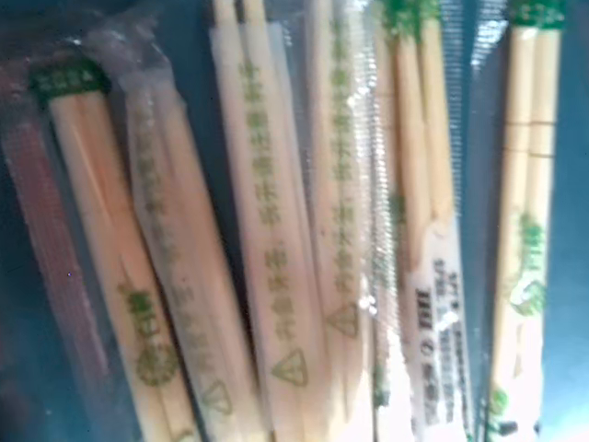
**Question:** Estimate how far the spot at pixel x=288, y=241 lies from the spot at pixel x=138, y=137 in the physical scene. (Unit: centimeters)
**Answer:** 3.3 centimeters

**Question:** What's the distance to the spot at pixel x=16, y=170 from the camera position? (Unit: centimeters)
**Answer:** 12.4 centimeters

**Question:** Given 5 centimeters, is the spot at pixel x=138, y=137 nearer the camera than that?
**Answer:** No

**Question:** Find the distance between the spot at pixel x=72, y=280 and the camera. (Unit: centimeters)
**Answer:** 12.7 centimeters

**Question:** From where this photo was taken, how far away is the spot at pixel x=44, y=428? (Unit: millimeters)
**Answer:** 133 millimeters

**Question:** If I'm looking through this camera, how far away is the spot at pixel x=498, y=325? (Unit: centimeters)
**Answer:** 12.4 centimeters

